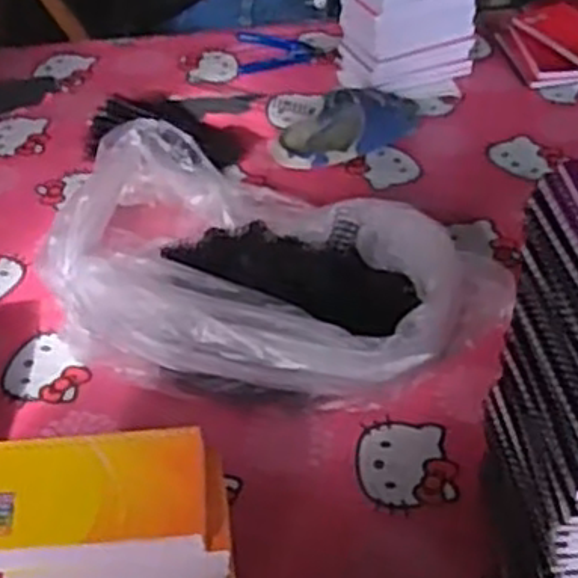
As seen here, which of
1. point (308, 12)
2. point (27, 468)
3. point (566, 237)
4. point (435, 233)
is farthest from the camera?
point (308, 12)

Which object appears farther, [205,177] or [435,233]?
[205,177]

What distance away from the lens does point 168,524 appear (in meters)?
0.555

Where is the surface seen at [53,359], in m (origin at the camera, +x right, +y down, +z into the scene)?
(-0.200, 0.060, 0.817)

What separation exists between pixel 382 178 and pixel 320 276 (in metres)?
0.264

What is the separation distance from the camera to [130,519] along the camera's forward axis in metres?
0.555

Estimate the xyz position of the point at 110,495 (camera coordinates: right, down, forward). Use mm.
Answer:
(-104, 121, 564)

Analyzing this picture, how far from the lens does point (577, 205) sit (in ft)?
1.607

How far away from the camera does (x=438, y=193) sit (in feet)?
3.286

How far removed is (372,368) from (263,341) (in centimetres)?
8.2

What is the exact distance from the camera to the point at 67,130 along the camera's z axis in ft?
3.627

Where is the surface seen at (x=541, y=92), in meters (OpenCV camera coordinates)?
(0.300, -0.234, 1.151)

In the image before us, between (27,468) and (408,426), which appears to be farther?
(408,426)

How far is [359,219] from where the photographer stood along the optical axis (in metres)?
0.856

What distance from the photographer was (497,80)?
3.825 ft

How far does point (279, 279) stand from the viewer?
80.5cm

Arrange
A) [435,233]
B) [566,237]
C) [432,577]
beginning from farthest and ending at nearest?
[435,233]
[432,577]
[566,237]

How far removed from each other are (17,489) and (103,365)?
0.228m

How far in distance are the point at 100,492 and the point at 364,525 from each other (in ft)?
0.686

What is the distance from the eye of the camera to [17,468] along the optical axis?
584mm

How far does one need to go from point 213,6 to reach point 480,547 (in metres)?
0.869

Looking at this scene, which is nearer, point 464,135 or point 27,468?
point 27,468

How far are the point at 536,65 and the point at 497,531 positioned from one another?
67.7 cm
